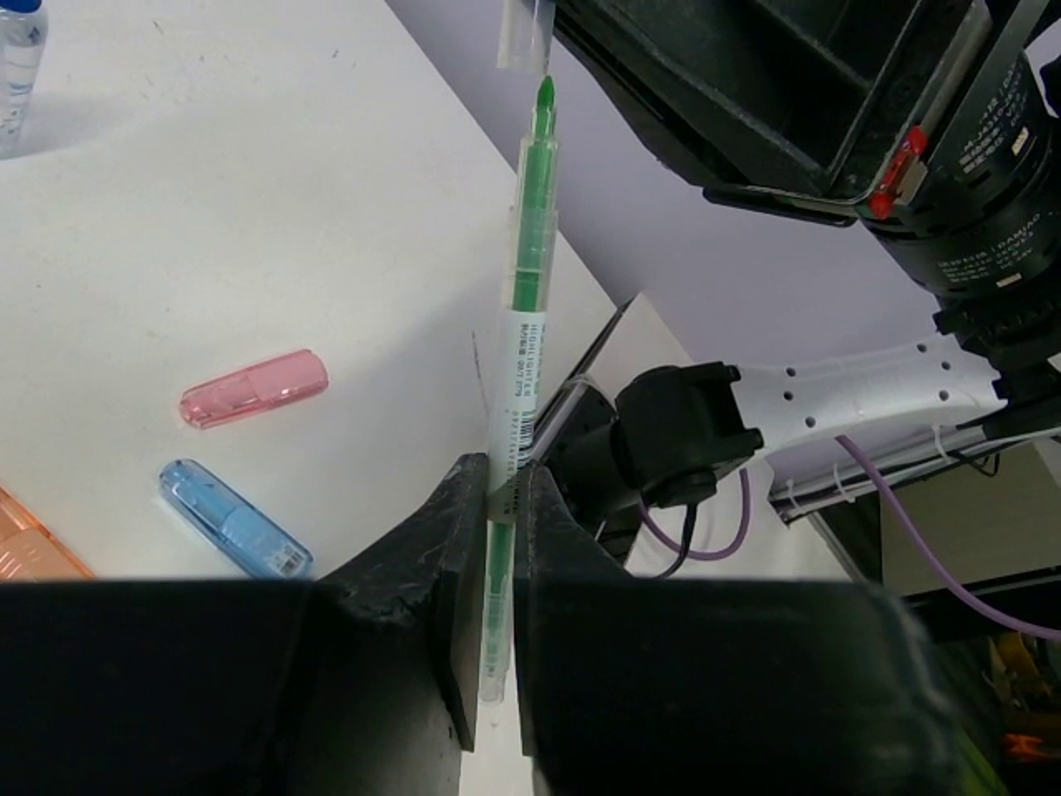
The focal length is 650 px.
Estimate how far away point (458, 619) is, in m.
0.076
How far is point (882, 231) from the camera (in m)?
0.211
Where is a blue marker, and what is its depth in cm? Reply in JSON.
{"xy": [244, 534], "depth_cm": 31.3}
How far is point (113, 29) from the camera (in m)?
0.394
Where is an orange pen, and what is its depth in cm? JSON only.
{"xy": [30, 554], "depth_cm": 25.3}
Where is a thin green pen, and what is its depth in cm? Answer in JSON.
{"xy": [521, 339], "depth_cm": 12.7}
